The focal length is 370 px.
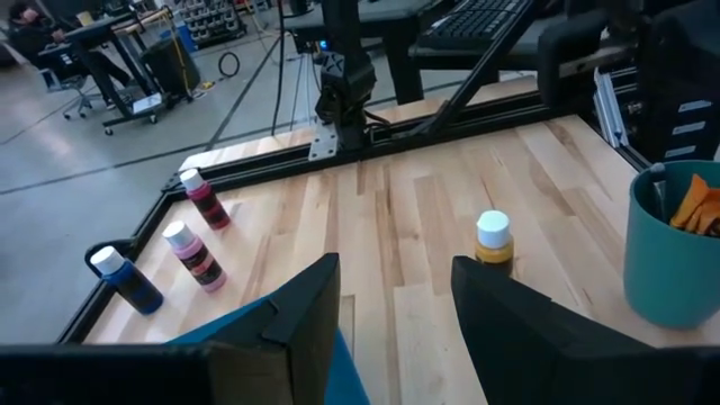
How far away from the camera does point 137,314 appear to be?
1.566 feet

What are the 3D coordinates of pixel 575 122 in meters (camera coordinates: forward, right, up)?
(0.559, 0.328, 0.129)

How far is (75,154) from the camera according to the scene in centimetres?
369.3

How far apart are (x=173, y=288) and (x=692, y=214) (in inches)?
21.71

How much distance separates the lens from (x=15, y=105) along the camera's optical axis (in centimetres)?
502.7

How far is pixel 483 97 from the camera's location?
67.5 cm

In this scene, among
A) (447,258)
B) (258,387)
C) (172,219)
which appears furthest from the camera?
(172,219)

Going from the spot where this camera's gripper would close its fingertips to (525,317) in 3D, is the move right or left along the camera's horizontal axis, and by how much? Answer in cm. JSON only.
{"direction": "right", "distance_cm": 2.0}

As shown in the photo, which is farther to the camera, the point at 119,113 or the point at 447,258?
the point at 119,113

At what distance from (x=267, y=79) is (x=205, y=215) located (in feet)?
12.748

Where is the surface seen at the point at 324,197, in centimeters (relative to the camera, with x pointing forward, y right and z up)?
(57.4, -6.1, 1.3)

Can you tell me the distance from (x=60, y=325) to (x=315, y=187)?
2029mm

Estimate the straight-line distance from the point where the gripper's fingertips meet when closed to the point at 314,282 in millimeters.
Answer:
33

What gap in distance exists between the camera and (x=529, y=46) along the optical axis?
2.182 feet

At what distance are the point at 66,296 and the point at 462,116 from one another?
93.59 inches

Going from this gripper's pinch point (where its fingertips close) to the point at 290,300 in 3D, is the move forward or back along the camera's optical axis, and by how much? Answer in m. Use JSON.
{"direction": "back", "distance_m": 0.034}

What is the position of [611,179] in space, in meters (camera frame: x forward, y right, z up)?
(0.449, 0.309, 0.033)

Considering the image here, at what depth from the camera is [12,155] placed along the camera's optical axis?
4108 mm

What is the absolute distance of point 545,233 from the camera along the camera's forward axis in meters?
0.411

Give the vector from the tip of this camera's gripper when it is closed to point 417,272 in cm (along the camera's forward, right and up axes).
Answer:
(30.4, 5.2, -5.7)

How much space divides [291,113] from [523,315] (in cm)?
331.3

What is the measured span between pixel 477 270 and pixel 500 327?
0.019m

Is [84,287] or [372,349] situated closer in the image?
[372,349]

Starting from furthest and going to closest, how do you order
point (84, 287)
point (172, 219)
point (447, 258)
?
point (84, 287), point (172, 219), point (447, 258)

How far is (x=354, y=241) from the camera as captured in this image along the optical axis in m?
0.480

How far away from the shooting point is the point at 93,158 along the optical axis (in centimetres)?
349.8

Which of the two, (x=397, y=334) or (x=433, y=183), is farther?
(x=433, y=183)
